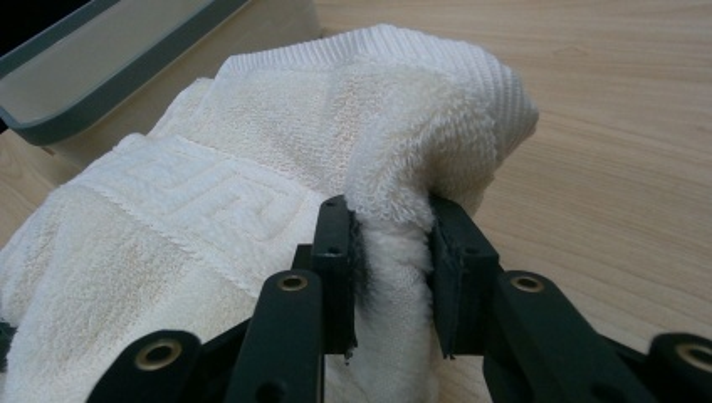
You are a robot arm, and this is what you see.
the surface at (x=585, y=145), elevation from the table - 0.0 cm
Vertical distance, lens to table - 16.8 cm
